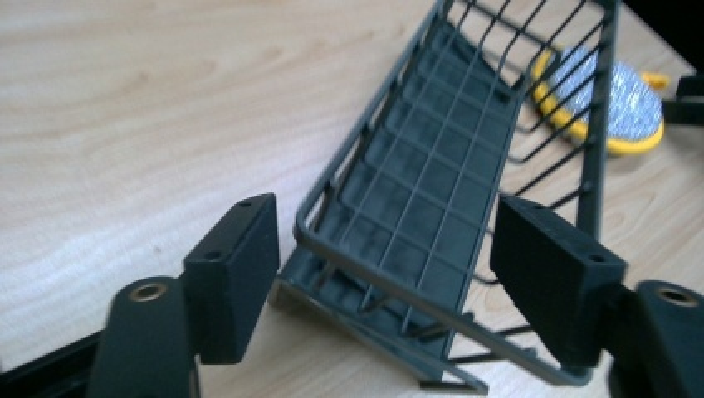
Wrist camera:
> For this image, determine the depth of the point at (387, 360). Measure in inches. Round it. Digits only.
7
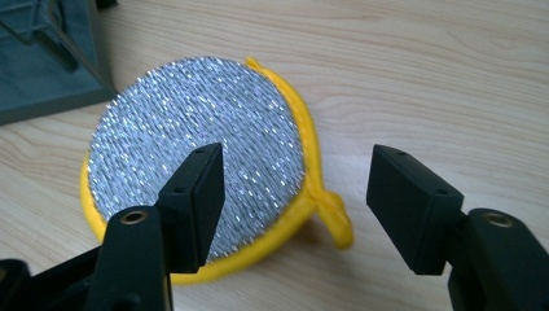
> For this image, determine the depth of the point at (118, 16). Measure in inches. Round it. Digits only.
8
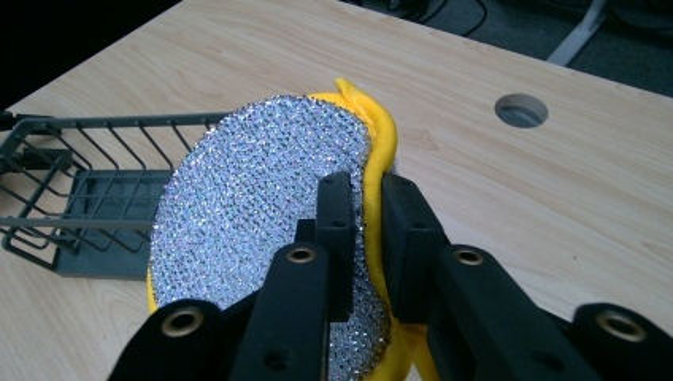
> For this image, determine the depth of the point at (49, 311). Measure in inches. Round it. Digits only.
11
